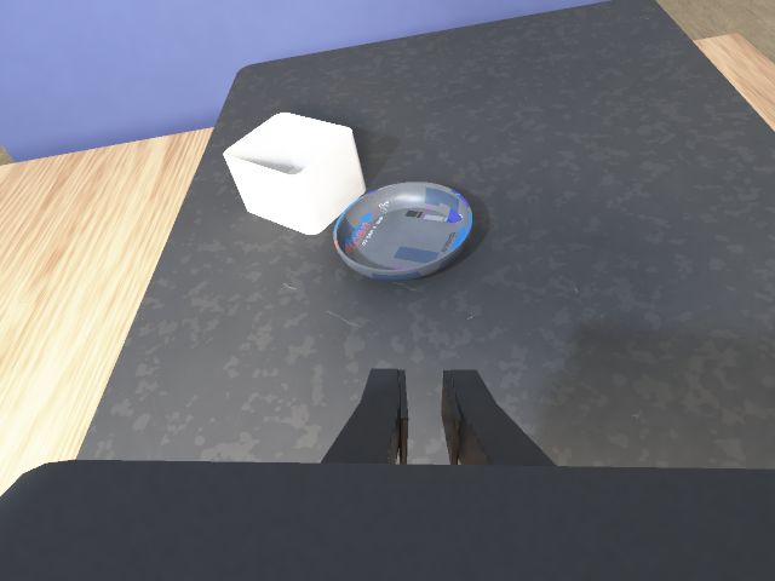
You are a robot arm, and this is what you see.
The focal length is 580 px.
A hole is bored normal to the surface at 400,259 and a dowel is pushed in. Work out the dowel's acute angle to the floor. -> 90 degrees.
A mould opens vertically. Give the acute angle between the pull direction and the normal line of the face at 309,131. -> 90 degrees.
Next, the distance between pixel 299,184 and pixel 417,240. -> 3.1 inches.
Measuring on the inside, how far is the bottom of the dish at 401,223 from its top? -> 0.5 inches.
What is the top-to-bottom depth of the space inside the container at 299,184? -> 1.7 inches.
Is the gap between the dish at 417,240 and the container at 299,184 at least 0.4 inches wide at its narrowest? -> Yes.
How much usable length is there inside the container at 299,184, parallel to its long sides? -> 2.6 inches.
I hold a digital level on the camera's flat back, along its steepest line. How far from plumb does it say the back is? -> 44 degrees.
